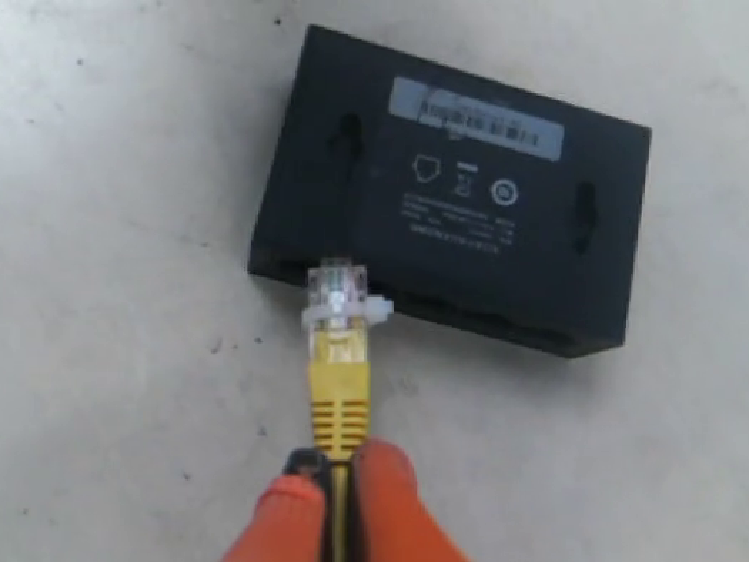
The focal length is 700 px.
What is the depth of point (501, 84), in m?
0.16
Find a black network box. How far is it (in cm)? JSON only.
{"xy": [462, 193], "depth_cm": 14.9}
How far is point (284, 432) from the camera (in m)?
0.16
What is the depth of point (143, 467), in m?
0.15
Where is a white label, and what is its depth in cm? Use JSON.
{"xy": [477, 117], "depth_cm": 15.4}
